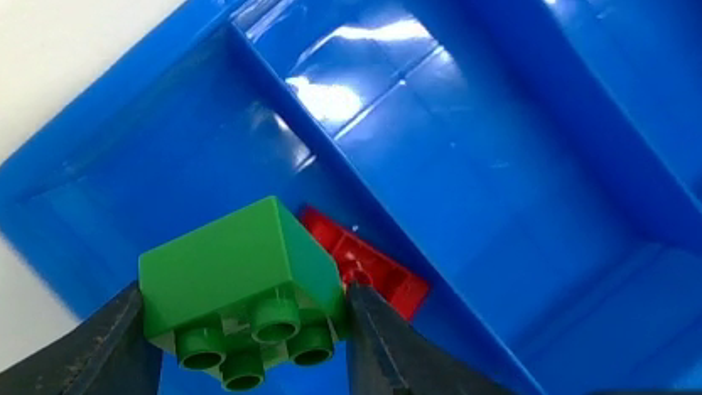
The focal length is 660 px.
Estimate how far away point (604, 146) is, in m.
0.250
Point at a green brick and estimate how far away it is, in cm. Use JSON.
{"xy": [242, 292], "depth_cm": 11.9}
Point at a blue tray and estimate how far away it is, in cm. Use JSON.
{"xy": [520, 48], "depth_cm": 25.1}
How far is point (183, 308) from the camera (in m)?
0.123
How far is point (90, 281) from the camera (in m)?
0.199
